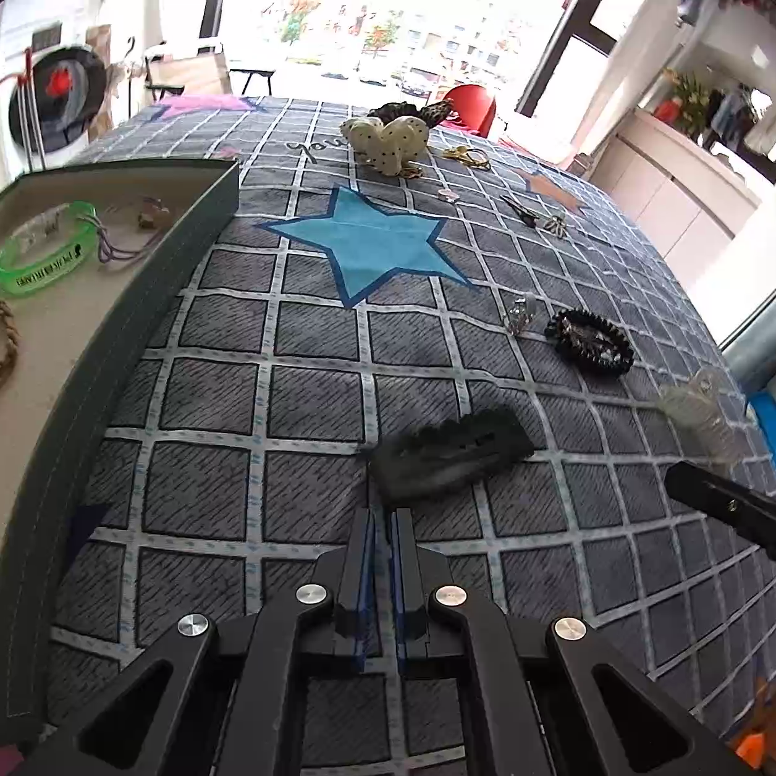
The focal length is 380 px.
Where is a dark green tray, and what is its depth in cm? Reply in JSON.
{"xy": [134, 346], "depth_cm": 12.8}
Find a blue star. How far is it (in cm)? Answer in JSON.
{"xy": [369, 238], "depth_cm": 21.8}
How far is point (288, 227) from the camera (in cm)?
20.6
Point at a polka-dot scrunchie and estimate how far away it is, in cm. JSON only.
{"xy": [387, 143], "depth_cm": 25.2}
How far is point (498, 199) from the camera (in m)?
0.316
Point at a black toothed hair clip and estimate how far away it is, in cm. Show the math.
Pixel: (452, 455)
Opposite edges: (441, 422), (460, 487)
Apparent size = √((460 - 441)² + (487 - 422)²) = 68 px
Actual size ≈ 2.8 cm
Distance from the camera = focal length · actual size / apparent size = 380 · 2.8 / 68 = 15.6 cm
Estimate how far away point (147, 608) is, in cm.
9.5
